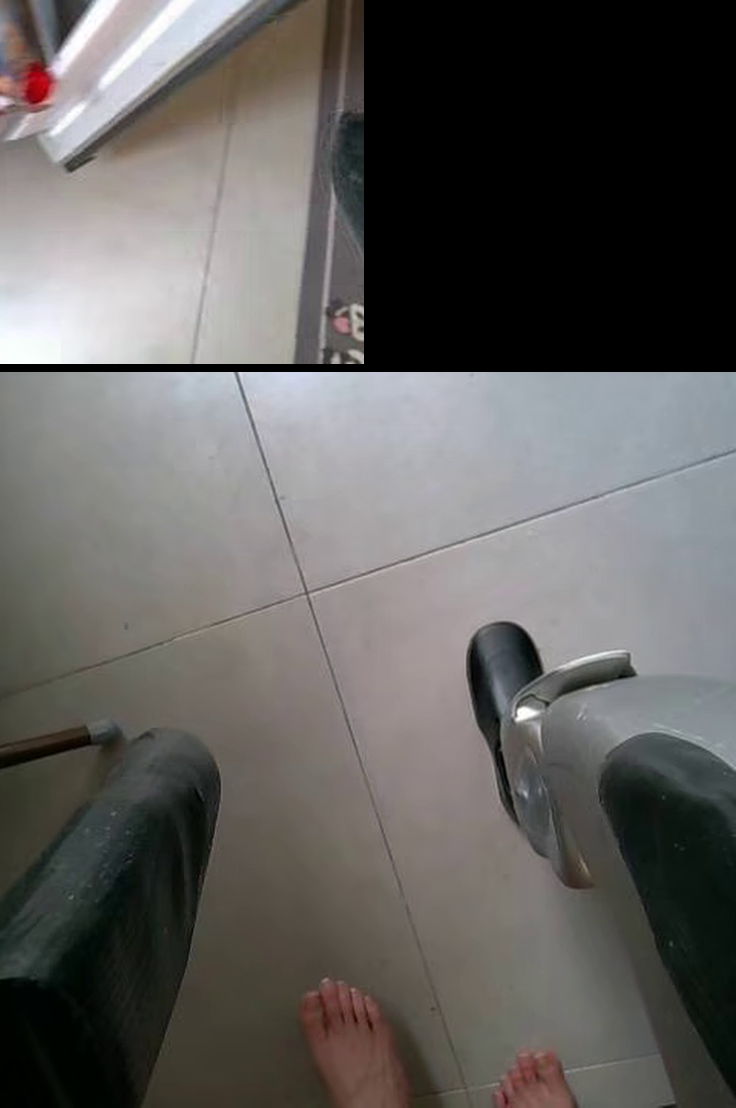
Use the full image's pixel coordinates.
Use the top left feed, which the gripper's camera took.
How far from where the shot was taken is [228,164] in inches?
33.29

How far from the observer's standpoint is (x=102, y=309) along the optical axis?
0.730 m

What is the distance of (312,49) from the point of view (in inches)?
36.69

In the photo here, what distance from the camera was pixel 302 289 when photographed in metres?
0.882

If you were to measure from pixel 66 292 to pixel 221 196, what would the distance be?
0.222 meters

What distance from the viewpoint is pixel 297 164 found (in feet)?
2.923

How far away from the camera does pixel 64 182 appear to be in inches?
29.40

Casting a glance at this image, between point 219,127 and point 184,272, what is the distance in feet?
0.617

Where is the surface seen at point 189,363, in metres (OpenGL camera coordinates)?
(0.004, -0.190, -0.765)

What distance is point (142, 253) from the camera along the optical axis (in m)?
0.767

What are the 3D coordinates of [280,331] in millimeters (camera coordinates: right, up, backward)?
(106, -165, -824)

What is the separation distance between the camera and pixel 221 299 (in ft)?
2.616

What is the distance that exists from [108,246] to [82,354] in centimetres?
11.4

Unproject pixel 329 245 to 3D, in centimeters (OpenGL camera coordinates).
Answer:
(17.6, -7.4, -89.6)

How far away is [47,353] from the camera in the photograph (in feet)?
2.273
